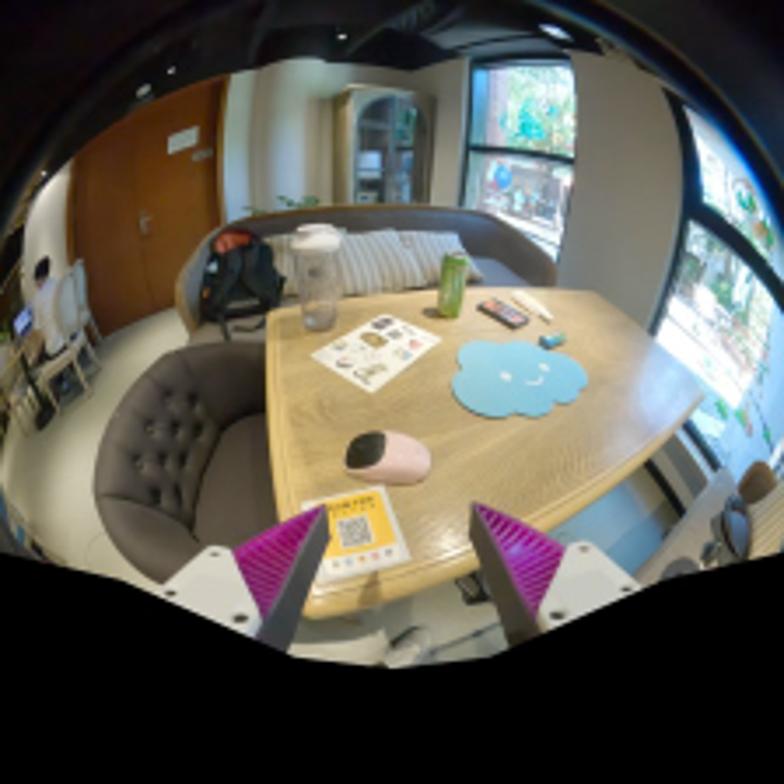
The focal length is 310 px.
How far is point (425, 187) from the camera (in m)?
2.55
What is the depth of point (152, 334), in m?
2.11
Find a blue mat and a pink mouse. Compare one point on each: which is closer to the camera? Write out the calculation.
Blue mat: pixel (523, 379), depth: about 51.9 cm
Pink mouse: pixel (386, 456), depth: about 34.4 cm
Comparison: 34.4 < 51.9
Answer: pink mouse
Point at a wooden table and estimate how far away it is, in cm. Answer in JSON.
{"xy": [526, 439], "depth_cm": 41.8}
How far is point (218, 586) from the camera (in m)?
0.07
